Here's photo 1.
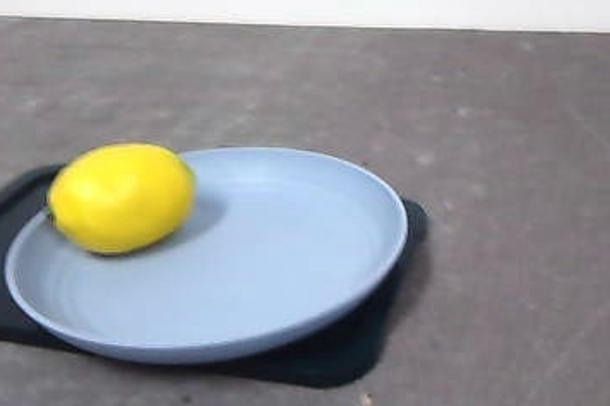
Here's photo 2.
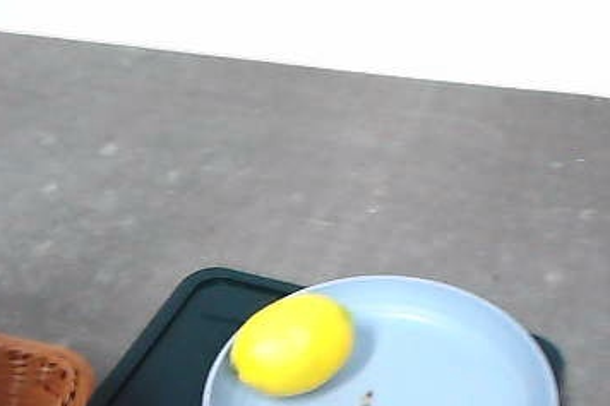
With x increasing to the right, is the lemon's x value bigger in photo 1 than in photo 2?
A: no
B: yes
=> A
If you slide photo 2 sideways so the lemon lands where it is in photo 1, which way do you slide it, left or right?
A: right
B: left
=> B
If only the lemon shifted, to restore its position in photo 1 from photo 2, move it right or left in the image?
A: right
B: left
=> B
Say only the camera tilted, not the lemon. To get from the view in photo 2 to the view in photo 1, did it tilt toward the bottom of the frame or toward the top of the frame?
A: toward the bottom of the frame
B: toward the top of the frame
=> A
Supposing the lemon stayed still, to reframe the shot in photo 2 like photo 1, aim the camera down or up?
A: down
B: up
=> A
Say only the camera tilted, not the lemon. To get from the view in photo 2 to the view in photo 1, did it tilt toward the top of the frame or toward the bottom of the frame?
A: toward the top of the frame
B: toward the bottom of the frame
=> B
